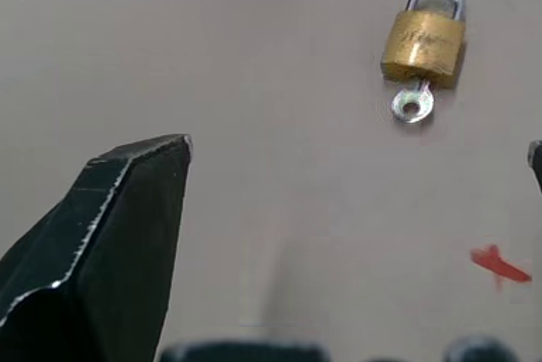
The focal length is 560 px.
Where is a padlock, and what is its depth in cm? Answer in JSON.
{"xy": [424, 40], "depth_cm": 18.0}
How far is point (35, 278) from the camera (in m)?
0.058
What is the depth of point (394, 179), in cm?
17.1
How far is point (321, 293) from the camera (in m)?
0.154
